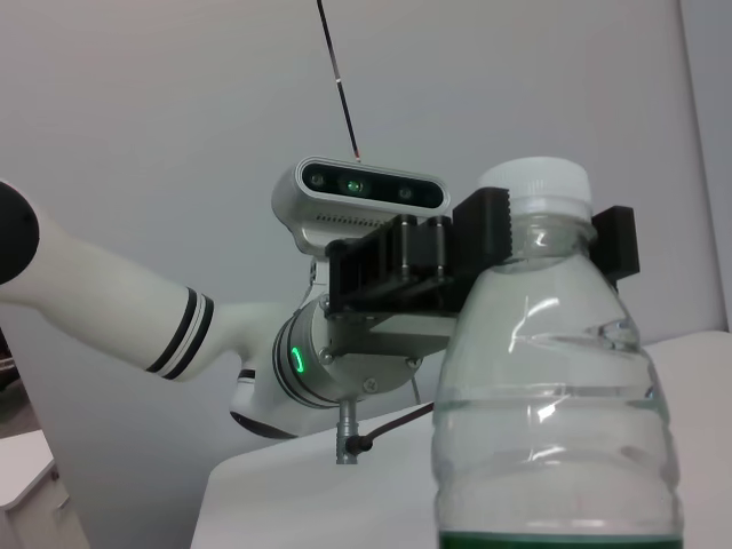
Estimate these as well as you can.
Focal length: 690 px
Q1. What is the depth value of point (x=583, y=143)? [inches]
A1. roughly 29.3 in

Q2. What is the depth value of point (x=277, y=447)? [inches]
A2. roughly 30.0 in

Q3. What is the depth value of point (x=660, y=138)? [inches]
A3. roughly 29.3 in

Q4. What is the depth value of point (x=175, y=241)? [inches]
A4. roughly 28.1 in

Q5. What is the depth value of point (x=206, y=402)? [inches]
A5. roughly 29.8 in

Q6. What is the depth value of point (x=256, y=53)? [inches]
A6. roughly 27.1 in

